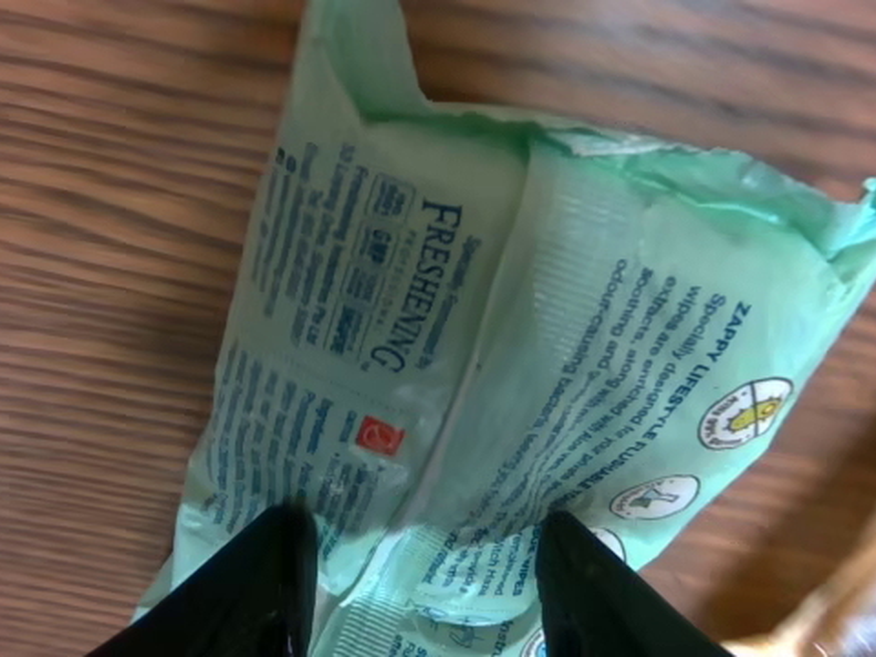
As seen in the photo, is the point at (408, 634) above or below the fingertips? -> below
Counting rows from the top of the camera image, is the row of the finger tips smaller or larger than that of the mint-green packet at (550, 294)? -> larger
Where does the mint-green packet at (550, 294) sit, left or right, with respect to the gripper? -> right
